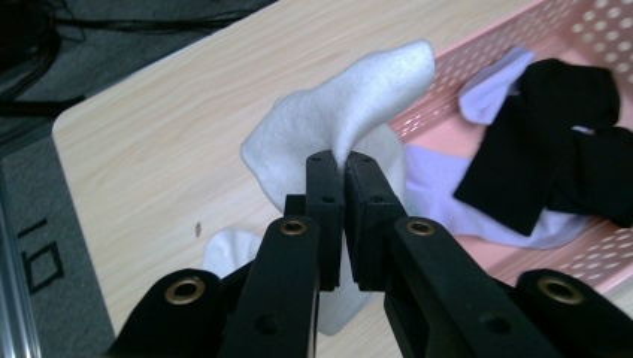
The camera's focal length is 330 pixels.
Looking at this photo, what's the depth of the pink basket at <478, 67>? No need to be exact. Don't use digits. -> Thirteen inches
What is the depth value of the black sock at <551, 140>? No need to be exact. Don't use digits. -> Twelve inches
Am I right that the white sock at <336, 124> is closer to the camera than the spot at <218, 208>, or not? -> Yes
How far is the black sock at <551, 140> away from the white sock at <336, 124>? No need to be exact. Don't use digits. -> Eleven inches
What depth does the camera see the spot at <60, 81> at? No need to be exact. Don't use digits. -> Forty-eight inches
Between the spot at <397, 288> and the spot at <379, 340>, which is at greater depth? -> The spot at <379, 340>
Compare the depth of the spot at <474, 202> and the spot at <11, 126>. Which is farther? -> The spot at <11, 126>
How far from the spot at <397, 288> is the pink basket at <478, 67>? No need to be exact. Don't use digits. -> Thirteen inches
